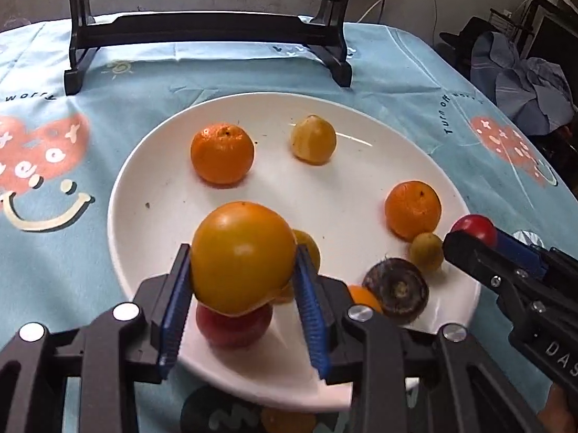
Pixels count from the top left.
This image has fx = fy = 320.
Input: To grasp the large orange @ (222, 148), what opening width is needed? Give it in mm.
Output: about 45 mm
Input: Tell me how far it is between the white oval plate @ (158, 204) and the dark fruit @ (395, 280). Give it in mm.
Output: about 161 mm
Input: Which is closer to the camera if you compare the dark fruit @ (395, 280) and the large orange @ (222, 148)?
Output: the dark fruit
